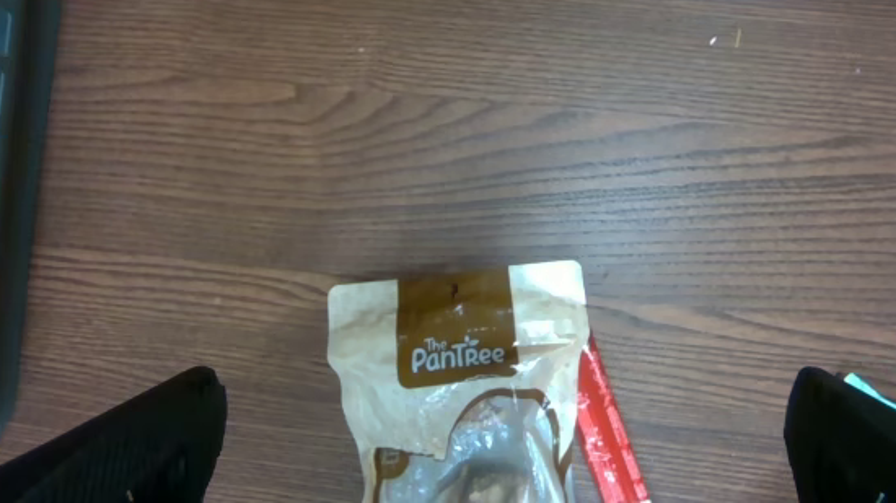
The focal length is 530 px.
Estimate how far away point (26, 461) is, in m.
0.062
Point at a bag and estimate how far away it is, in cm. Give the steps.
Pixel: (466, 373)
Edge pixels: (341, 382), (575, 382)
Apparent span = 575 - 341 = 234 px
Physical span ~ 14.1 cm
Depth = focal length * physical span / apparent span = 530 * 14.1 / 234 = 31.9 cm
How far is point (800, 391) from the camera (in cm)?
8.9
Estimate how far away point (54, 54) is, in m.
0.360
